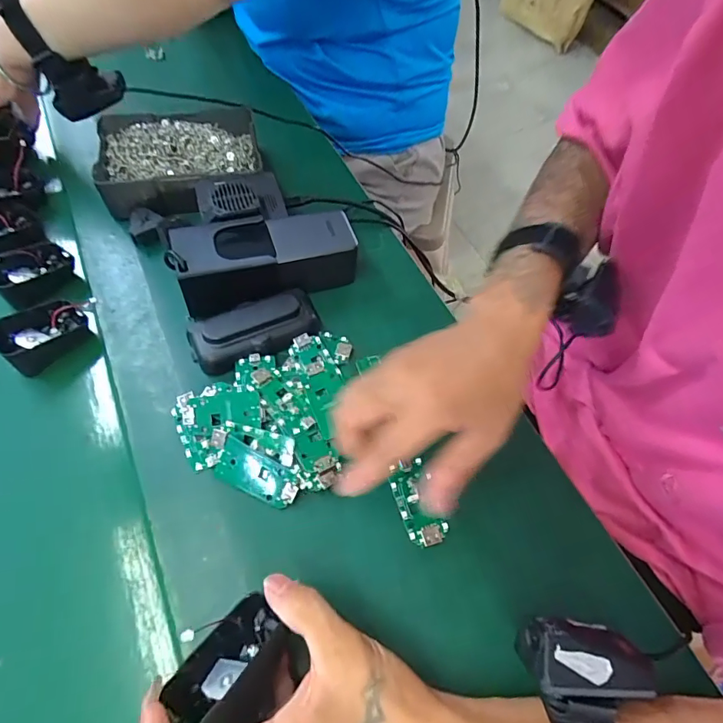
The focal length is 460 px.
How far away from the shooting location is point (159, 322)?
0.41 m

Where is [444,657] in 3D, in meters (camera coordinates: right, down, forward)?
(0.052, 0.188, 0.291)

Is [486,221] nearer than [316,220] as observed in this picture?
No

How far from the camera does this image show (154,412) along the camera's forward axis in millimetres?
362

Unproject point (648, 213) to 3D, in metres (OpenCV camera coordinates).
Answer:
(0.185, -0.095, 0.296)

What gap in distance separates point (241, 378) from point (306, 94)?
456mm

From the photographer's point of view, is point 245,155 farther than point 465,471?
Yes

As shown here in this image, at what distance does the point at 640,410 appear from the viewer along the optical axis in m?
0.35

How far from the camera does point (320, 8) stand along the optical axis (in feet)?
1.72

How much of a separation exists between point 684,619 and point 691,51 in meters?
0.46

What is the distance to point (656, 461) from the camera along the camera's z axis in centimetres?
35.0

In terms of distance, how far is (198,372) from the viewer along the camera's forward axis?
0.38 m

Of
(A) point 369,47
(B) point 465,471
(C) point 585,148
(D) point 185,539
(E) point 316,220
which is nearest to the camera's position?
(B) point 465,471

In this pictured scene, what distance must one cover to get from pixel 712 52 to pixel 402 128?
486mm

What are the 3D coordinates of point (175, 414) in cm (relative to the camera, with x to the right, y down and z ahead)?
(-14.7, 4.2, 36.2)

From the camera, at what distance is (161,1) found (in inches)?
16.18

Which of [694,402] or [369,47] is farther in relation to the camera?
[369,47]

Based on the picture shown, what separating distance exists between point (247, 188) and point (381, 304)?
0.16m

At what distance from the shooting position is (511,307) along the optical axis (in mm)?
309

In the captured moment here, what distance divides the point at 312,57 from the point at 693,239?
52.3 cm

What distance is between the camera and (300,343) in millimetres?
391

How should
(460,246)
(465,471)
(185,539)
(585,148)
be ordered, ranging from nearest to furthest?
(465,471) < (185,539) < (585,148) < (460,246)

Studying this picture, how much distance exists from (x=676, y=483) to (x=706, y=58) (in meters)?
0.27
